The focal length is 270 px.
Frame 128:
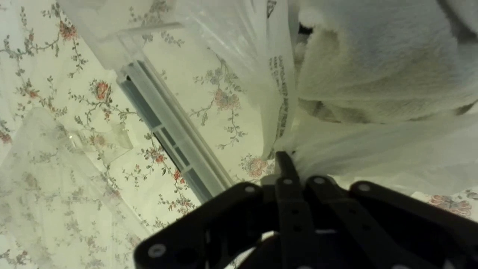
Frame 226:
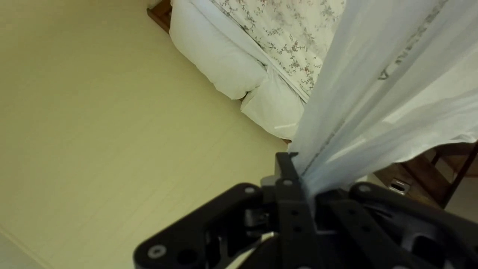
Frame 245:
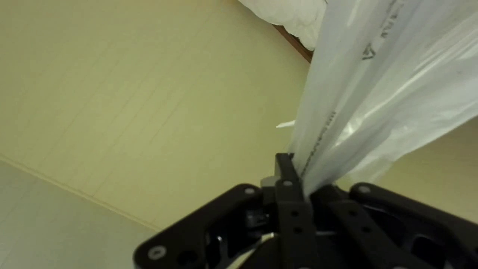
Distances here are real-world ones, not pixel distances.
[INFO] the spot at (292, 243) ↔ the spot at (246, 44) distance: 67.4 inches.
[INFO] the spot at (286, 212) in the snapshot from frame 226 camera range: 3.8 inches.
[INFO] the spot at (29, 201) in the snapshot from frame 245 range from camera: 48.8 inches.
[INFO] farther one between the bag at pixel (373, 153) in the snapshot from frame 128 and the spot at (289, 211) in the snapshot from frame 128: The bag at pixel (373, 153) in the snapshot from frame 128.
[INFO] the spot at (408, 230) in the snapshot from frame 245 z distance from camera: 4.1 inches.
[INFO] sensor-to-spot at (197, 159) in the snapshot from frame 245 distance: 65.8 inches.
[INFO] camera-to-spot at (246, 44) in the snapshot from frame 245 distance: 66.4 inches.
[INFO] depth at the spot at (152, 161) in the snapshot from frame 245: 61.8 inches.
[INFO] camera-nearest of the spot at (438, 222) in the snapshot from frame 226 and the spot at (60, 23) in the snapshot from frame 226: The spot at (438, 222) in the snapshot from frame 226.
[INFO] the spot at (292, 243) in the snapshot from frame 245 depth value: 3.1 inches.
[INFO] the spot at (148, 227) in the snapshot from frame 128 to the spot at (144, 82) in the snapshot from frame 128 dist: 19.8 inches.
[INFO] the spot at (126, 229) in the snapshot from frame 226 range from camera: 60.5 inches.
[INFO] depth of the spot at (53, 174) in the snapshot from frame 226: 57.6 inches.
